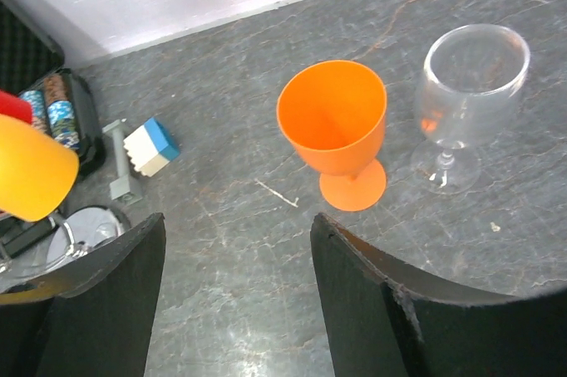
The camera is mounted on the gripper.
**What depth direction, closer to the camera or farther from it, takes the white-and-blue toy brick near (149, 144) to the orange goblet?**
closer

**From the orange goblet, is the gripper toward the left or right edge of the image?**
left

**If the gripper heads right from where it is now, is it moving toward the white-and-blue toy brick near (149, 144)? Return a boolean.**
false

